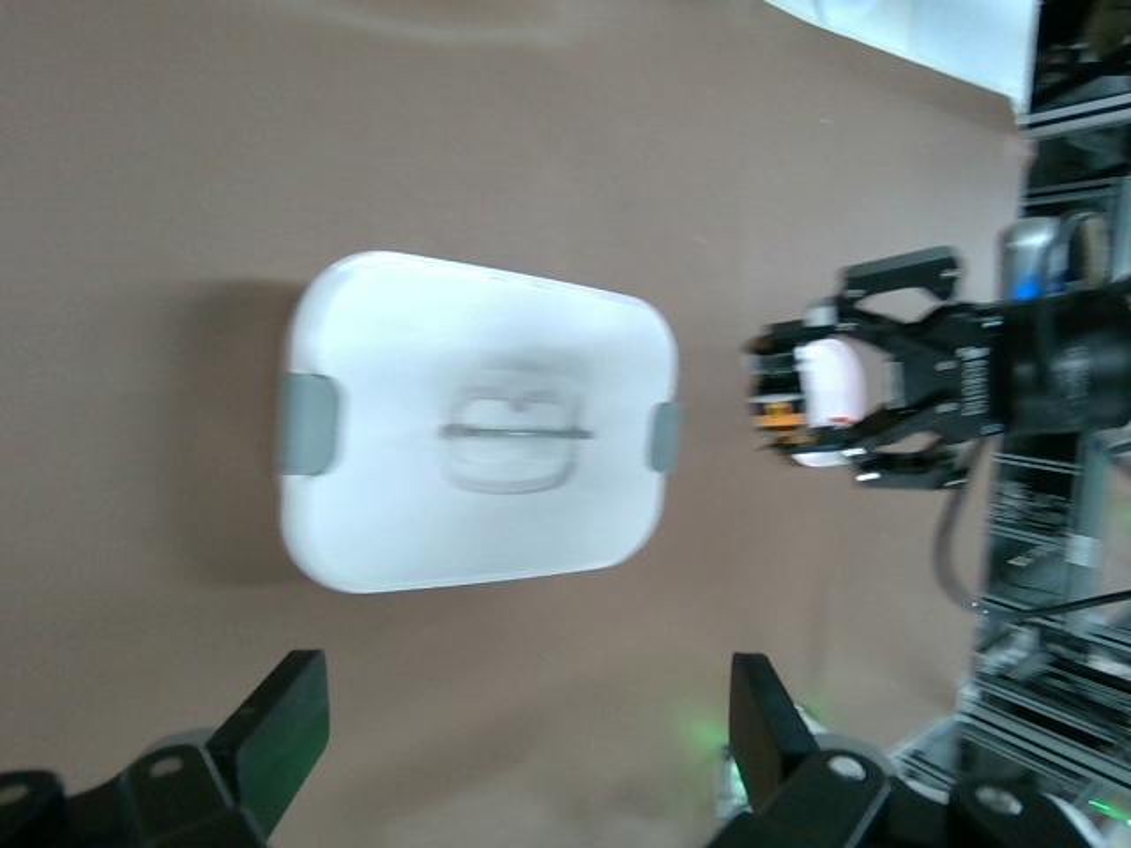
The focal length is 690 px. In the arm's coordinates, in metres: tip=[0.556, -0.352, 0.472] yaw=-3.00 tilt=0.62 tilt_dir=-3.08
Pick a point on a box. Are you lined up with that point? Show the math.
Box: at (389, 495)
Where the gripper would land if lowered straight down: (218, 450)
Error right in the picture: about 0.086 m
Error up in the picture: about -0.023 m
Picture right, in the arm's axes = (cos(yaw), sin(yaw)) = (cos(-3.00), sin(-3.00)) = (-0.990, -0.141)
Picture up, in the arm's axes = (-sin(yaw), cos(yaw)) = (0.141, -0.990)
Move = error right * picture right + error up * picture up = 0.086 * (-0.990, -0.141) + (-0.023) * (0.141, -0.990) = (-0.088, 0.011) m
Target = tip + move = (0.556, -0.352) + (-0.088, 0.011) = (0.468, -0.341) m
Distance to move = sqrt((-0.088)^2 + 0.011^2) = 0.089 m
Lined up (within 0.02 m)? 0.089 >= 0.02, so no
